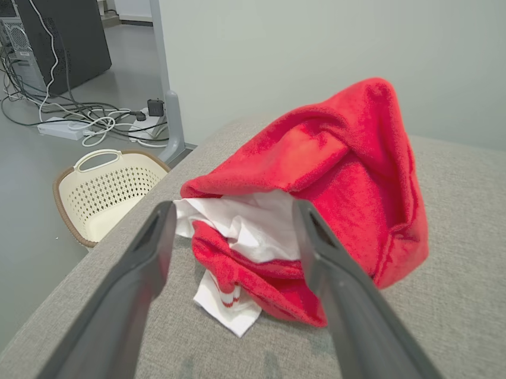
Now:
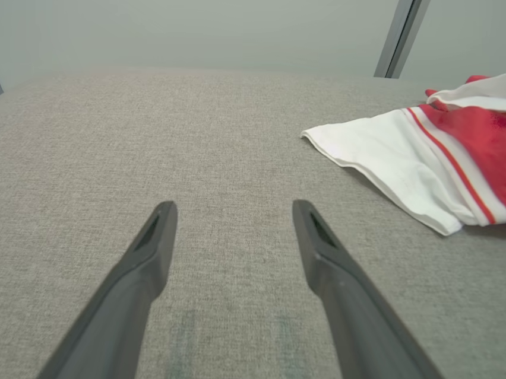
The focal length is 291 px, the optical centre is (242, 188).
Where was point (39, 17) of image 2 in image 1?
[230, 55]
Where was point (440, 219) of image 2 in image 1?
out of view
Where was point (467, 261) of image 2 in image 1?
out of view
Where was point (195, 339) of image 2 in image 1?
out of view
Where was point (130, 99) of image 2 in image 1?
hidden
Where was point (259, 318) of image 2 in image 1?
out of view
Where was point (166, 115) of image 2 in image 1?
hidden
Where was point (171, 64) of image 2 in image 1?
hidden
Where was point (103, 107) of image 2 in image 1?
hidden
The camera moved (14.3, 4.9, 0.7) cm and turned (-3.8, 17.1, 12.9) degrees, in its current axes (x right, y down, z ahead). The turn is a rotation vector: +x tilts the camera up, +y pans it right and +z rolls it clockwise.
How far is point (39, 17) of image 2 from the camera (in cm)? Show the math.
In image 1: (230, 55)
Lens distortion: too large to triangulate
Depth by eye ≈ 60.8 cm
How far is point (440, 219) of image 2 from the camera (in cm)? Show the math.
In image 1: out of view, so can't triangulate
Depth by eye ≈ 18.2 cm
